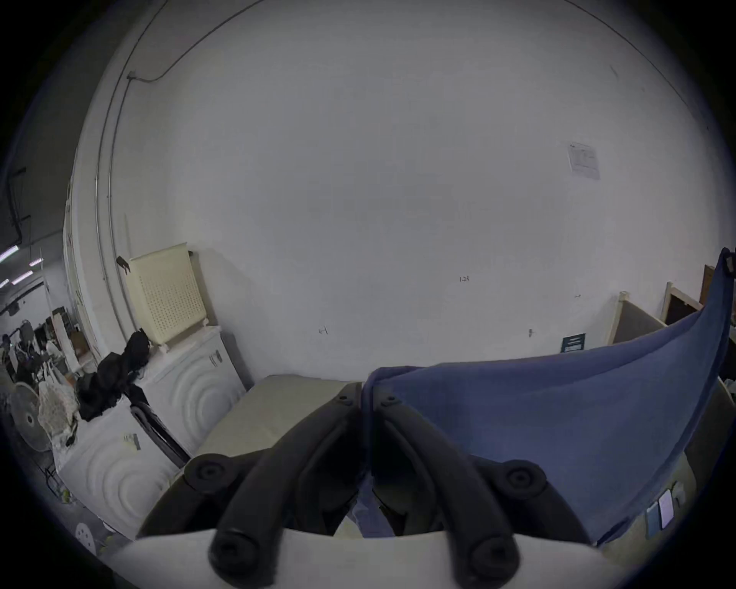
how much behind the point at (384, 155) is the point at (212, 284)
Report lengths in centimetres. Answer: 35.9 centimetres
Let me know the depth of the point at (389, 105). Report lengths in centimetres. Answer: 61.9 centimetres
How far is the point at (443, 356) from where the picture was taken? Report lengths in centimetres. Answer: 92.4 centimetres
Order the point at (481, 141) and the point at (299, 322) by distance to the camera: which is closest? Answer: The point at (481, 141)
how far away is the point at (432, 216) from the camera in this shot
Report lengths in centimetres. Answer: 74.9 centimetres
